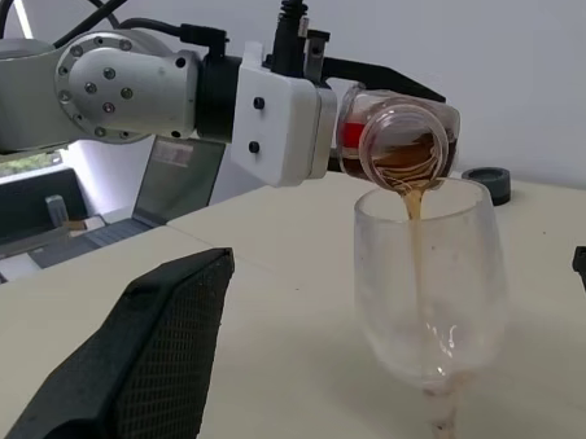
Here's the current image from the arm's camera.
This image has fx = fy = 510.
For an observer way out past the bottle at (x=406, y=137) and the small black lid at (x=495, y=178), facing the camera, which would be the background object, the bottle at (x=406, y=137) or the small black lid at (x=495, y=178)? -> The bottle.
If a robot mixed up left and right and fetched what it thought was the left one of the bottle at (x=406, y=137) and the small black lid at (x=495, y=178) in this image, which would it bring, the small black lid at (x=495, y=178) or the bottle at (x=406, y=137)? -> The small black lid.
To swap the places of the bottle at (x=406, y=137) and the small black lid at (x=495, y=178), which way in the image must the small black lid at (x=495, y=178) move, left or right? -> Left.
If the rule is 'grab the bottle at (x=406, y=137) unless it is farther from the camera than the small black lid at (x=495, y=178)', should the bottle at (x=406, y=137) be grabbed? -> Yes.
